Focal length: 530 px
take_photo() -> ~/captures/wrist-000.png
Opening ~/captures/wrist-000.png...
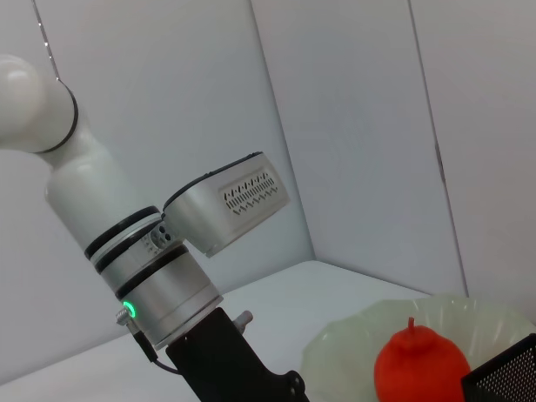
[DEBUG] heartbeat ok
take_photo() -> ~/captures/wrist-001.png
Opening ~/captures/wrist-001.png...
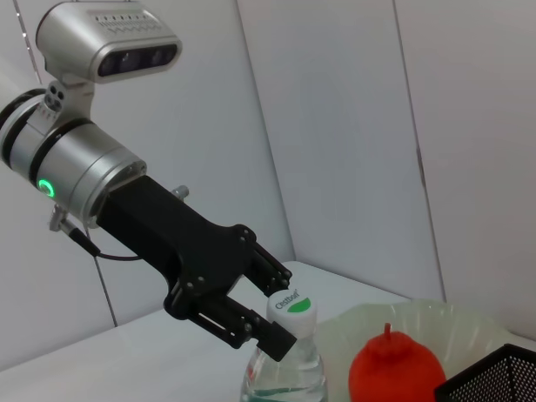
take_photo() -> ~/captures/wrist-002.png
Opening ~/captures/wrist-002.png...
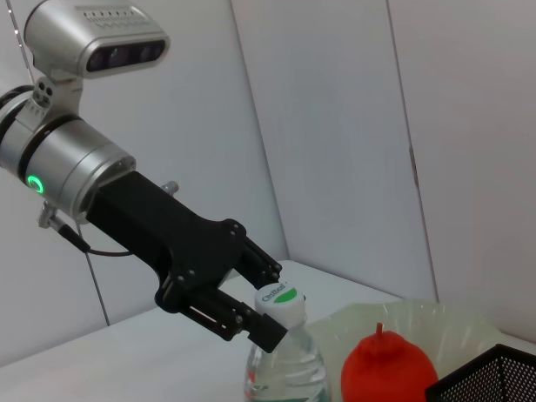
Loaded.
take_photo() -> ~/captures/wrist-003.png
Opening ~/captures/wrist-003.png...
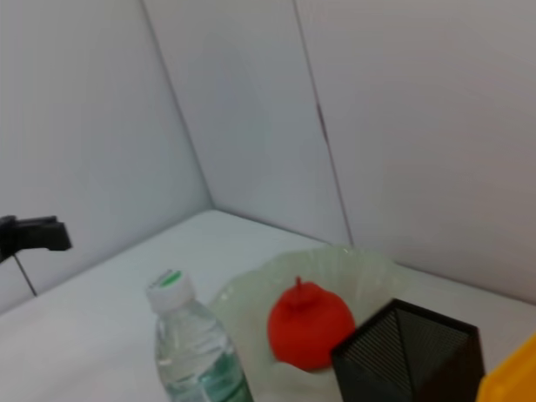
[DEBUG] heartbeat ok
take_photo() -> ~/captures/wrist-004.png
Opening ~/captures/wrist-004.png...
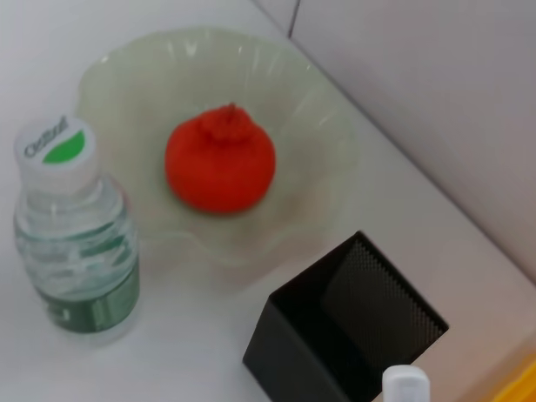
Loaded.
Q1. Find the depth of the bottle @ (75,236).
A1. 252 millimeters

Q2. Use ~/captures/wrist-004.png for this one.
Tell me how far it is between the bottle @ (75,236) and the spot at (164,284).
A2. 137 millimeters

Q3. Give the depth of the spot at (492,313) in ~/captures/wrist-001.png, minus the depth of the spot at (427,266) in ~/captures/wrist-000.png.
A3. -119 millimeters

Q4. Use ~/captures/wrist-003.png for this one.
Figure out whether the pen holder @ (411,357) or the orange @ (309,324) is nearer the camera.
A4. the pen holder

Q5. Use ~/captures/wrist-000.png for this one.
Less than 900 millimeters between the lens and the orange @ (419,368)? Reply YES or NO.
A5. YES

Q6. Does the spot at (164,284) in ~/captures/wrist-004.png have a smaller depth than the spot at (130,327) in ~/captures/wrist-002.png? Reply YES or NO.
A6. YES

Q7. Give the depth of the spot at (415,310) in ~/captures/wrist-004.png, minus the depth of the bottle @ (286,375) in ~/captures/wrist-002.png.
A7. -68 millimeters

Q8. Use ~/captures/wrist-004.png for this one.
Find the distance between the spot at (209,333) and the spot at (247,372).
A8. 37 millimeters

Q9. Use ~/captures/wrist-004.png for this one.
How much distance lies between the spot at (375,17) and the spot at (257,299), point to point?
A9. 254 millimeters

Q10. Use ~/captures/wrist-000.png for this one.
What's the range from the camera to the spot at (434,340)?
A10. 474 millimeters

